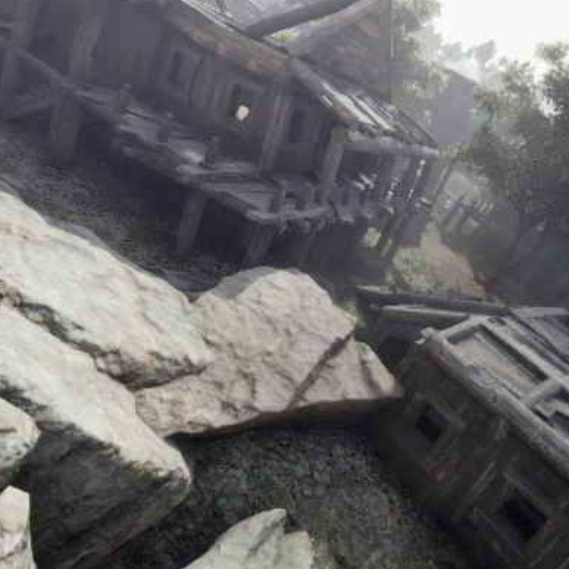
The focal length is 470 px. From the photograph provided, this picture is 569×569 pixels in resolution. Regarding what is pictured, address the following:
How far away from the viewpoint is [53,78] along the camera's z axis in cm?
1388

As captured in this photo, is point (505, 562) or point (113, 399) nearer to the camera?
point (113, 399)

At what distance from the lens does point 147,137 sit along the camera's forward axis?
1280cm

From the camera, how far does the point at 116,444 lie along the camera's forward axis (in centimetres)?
545

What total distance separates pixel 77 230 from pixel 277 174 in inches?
254

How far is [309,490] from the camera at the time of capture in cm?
839

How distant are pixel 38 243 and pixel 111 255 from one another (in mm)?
1276

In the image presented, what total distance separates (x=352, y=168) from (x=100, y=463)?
17114 millimetres

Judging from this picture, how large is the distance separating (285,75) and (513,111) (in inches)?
435

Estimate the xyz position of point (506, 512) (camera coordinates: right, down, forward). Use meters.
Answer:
(5.04, 5.19, 9.81)

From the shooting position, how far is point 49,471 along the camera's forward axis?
497cm

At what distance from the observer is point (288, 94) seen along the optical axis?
1357 cm

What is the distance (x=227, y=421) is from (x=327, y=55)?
12.1 metres

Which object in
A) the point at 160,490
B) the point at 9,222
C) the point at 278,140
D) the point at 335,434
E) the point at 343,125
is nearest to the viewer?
the point at 160,490

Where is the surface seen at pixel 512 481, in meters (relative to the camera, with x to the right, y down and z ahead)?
(4.11, 3.56, 7.80)

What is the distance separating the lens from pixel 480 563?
825 cm

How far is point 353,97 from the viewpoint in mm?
14825

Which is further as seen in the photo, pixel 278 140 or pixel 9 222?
pixel 278 140

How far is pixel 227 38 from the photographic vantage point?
14.0m

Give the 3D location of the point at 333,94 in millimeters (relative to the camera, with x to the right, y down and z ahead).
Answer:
(1381, -5044, 12777)

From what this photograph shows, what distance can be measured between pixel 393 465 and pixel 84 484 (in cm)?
665

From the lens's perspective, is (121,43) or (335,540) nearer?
(335,540)

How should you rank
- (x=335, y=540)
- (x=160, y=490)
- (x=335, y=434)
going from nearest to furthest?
(x=160, y=490) → (x=335, y=540) → (x=335, y=434)
